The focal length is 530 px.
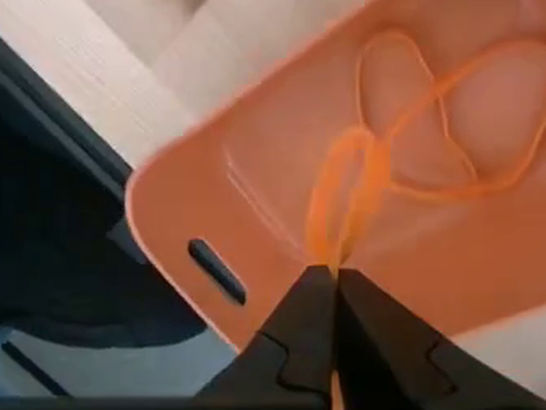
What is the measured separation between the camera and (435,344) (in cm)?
7.2

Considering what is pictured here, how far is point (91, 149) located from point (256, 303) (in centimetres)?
10.9

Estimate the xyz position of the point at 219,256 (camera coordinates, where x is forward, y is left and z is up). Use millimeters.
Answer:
(207, 21, -20)

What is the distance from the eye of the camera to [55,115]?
243mm

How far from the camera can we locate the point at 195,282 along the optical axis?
0.639ft

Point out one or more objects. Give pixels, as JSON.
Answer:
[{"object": "orange band", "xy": [347, 195]}]

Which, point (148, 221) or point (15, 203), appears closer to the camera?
point (148, 221)

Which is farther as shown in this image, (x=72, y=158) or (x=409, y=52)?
(x=72, y=158)

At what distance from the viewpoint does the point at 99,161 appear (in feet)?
0.820

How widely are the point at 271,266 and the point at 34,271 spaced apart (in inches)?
6.27

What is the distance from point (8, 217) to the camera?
0.944 ft

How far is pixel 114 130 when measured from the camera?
9.35 inches

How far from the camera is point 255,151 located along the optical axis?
0.707ft

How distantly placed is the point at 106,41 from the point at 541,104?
168 millimetres

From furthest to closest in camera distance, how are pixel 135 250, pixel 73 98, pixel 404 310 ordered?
pixel 135 250 > pixel 73 98 > pixel 404 310

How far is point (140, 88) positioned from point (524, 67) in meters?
0.149

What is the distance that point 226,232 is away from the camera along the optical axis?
21.1 centimetres

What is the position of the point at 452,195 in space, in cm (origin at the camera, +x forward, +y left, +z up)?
(19.8, -6.8, 0.4)
